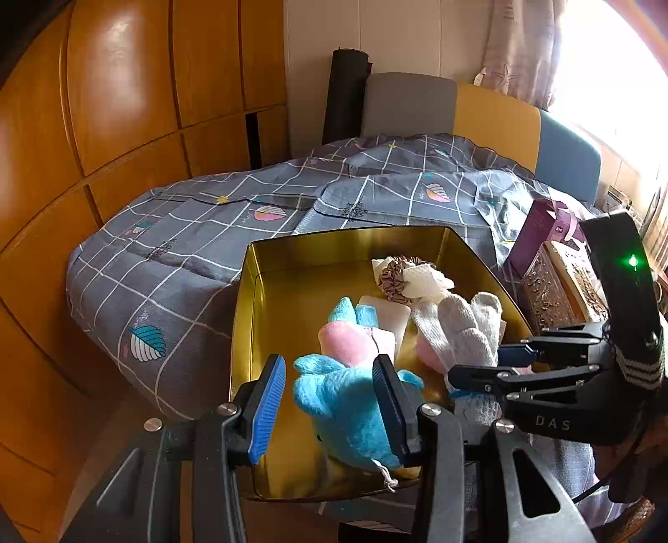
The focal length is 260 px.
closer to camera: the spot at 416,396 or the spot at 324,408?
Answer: spot at 416,396
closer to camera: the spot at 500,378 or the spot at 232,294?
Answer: spot at 500,378
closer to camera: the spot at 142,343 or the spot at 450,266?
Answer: spot at 142,343
